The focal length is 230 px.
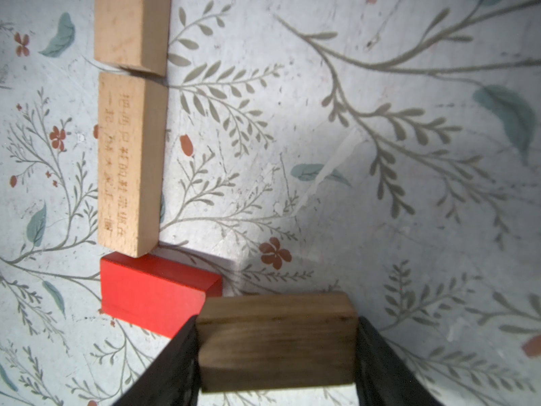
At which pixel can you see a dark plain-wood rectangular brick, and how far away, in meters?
[277, 342], 0.079 meters

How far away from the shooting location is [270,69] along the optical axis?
92mm

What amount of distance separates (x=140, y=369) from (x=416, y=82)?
0.199m

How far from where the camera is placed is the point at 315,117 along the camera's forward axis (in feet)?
0.295

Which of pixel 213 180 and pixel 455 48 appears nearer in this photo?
pixel 455 48

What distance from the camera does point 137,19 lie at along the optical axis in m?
0.090

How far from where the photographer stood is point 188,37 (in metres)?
0.100

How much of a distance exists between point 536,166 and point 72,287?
9.28 inches

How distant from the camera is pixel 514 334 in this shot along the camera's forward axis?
0.081 meters

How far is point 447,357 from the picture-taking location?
0.295 ft

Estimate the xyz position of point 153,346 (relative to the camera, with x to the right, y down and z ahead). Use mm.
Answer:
(-68, 78, 138)

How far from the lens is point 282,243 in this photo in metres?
0.103

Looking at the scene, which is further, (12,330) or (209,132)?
(12,330)

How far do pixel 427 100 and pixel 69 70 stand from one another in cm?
17.0

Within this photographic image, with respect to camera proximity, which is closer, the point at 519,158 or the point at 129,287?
the point at 519,158

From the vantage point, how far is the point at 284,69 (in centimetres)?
9.0

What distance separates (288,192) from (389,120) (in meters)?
0.047

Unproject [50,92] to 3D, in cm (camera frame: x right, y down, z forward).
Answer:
(-12.0, -5.7, 13.0)
